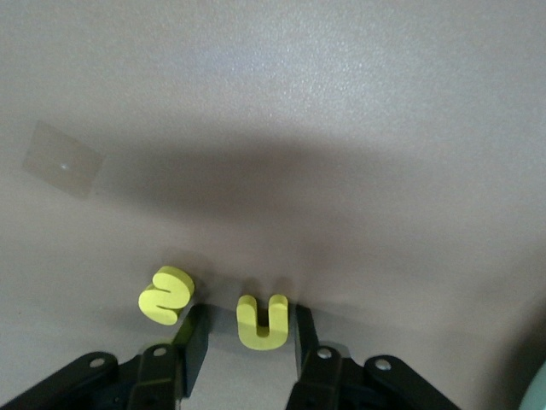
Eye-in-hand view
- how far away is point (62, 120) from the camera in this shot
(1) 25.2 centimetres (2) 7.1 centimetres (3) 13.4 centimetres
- (3) 13.4 centimetres
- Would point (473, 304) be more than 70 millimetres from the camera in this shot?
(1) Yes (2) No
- (1) Yes
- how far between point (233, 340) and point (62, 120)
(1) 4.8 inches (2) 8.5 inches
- (1) 4.8 inches
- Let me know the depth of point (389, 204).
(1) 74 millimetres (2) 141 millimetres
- (2) 141 millimetres
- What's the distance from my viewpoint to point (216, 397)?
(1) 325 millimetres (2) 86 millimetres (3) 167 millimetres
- (3) 167 millimetres
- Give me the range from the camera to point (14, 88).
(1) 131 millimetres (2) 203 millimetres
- (1) 131 millimetres
